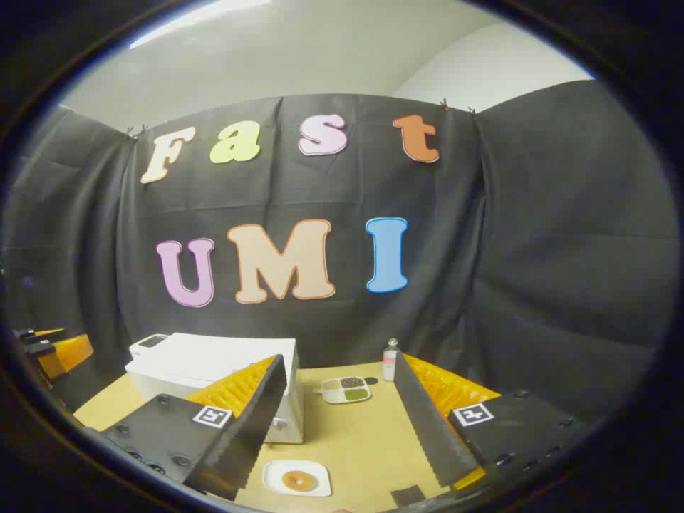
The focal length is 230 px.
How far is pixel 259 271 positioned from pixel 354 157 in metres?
0.603

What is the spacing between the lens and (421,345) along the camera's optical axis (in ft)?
2.822

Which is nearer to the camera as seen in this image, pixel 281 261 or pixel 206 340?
pixel 206 340

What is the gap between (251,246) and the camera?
0.747 m

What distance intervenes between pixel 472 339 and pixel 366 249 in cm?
65.9

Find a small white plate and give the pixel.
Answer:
(319, 475)

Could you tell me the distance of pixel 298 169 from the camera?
783 millimetres

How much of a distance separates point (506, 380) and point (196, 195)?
1.481 meters

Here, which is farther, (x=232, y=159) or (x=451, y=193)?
(x=451, y=193)

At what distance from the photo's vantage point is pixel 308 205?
78.6 centimetres

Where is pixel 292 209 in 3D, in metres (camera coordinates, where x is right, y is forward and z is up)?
(-0.175, 0.777, 0.188)

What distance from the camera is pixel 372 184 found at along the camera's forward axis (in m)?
0.818

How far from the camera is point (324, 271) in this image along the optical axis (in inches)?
31.12

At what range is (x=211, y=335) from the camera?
0.744m

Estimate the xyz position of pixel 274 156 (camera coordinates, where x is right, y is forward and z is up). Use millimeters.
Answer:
(-257, 770, 437)

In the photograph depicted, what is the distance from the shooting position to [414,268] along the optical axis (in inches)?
33.34

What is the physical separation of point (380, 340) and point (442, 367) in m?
0.375

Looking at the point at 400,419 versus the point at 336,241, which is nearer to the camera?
the point at 400,419
